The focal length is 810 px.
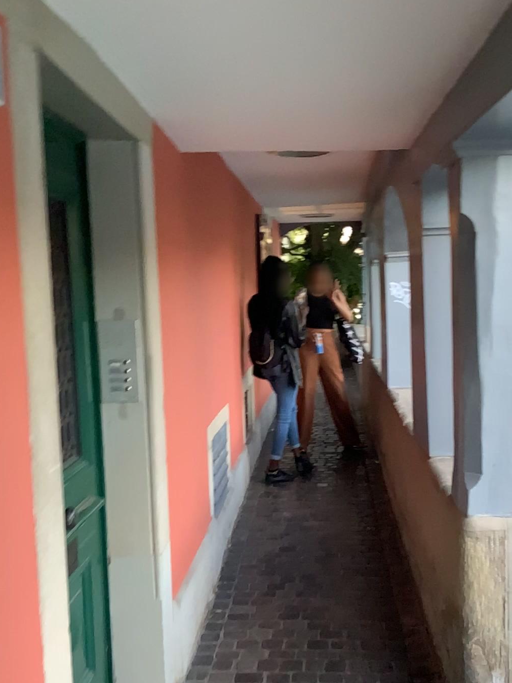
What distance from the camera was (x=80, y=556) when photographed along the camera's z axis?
2.60 meters

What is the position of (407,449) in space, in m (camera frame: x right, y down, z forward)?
(0.73, 0.52, 3.84)

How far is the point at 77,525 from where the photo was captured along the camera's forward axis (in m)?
2.56

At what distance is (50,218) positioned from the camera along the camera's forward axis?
95.3 inches

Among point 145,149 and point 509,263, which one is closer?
point 509,263

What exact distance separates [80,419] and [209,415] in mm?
1510

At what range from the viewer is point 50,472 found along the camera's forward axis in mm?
1648

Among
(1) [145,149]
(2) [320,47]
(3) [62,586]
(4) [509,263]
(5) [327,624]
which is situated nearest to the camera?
(3) [62,586]

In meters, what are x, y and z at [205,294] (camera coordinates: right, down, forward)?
(-0.24, -0.23, 3.92)

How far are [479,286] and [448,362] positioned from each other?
0.25m

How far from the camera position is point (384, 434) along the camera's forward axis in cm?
405

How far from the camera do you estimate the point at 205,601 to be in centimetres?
371

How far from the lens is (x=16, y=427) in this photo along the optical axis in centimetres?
146

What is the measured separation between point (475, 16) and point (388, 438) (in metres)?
2.55

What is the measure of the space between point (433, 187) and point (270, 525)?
2627mm

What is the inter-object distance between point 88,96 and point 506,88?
1049 millimetres

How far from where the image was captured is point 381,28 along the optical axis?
6.04 ft

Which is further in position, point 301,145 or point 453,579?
point 301,145

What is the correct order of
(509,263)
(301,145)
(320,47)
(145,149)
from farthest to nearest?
(301,145) → (145,149) → (509,263) → (320,47)

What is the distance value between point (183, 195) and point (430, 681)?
2.24 metres

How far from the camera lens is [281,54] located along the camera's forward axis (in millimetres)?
2023

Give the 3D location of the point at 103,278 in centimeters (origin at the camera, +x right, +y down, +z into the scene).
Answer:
(-49, -20, 264)

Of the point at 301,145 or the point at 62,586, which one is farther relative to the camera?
the point at 301,145
